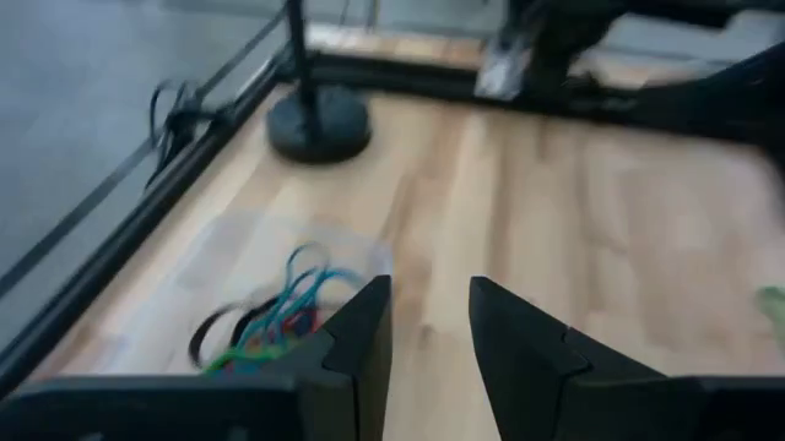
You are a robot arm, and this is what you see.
Straight-line range from the fingertips to the black strip near [22, 354]: 13.4 inches.
The black round-based stand near [325, 140] is at a depth of 17.2 inches.
In this image, the black round-based stand near [325, 140] sits on the gripper's left.
